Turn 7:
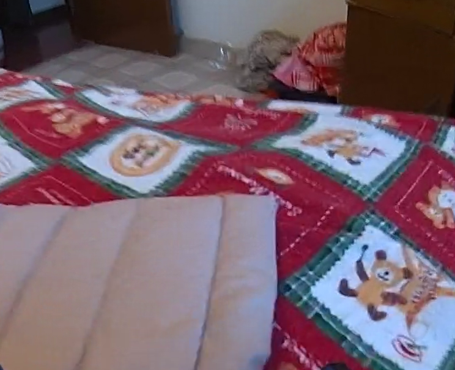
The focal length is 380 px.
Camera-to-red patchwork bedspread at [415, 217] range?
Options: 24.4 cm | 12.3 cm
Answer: 24.4 cm
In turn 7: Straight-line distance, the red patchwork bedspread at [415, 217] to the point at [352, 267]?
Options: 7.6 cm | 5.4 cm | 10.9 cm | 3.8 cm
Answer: 7.6 cm
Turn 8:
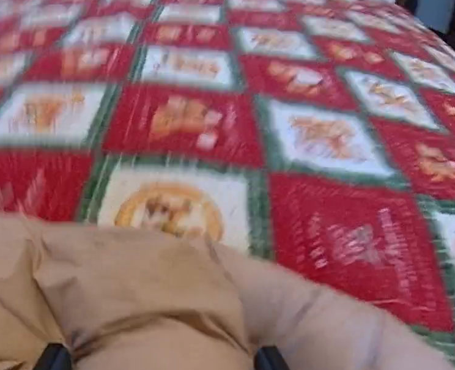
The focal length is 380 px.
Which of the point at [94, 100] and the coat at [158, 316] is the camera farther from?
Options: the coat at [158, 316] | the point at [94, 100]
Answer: the point at [94, 100]
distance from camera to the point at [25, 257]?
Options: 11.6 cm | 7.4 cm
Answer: 11.6 cm
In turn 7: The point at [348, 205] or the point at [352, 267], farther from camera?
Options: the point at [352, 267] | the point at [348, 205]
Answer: the point at [348, 205]
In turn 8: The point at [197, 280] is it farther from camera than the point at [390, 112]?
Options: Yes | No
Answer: No
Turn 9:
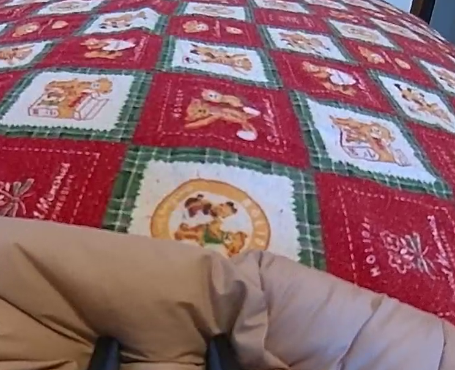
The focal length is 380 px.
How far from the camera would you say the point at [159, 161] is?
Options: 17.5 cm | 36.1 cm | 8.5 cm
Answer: 17.5 cm
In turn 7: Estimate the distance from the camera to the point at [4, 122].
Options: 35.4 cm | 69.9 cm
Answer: 35.4 cm
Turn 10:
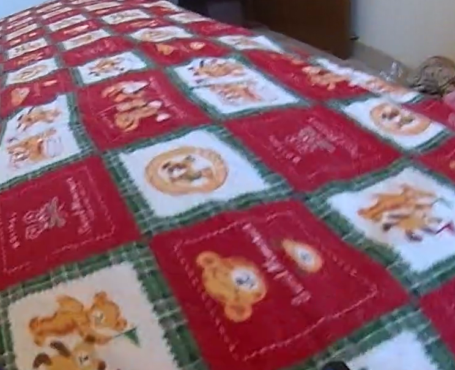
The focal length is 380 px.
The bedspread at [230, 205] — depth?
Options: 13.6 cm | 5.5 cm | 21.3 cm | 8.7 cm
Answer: 21.3 cm
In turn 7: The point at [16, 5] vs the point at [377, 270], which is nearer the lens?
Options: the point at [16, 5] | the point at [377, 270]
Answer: the point at [377, 270]
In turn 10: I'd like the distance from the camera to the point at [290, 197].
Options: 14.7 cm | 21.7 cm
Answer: 21.7 cm
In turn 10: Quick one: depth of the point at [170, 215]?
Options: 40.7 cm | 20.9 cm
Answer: 20.9 cm
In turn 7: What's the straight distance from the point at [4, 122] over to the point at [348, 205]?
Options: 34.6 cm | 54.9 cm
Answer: 34.6 cm
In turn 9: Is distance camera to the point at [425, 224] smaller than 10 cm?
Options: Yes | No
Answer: No
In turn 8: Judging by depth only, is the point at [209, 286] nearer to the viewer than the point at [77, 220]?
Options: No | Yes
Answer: Yes
